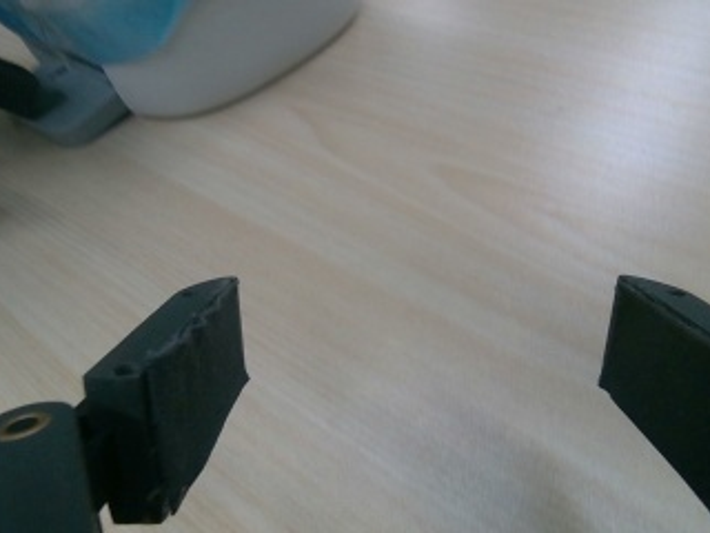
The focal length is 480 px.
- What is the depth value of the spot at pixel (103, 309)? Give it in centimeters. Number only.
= 18
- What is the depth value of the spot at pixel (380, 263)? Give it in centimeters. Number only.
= 18
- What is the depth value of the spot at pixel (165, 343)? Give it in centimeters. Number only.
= 7
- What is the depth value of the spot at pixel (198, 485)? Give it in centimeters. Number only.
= 14
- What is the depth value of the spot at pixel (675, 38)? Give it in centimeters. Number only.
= 25
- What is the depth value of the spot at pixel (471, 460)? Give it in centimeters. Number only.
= 13
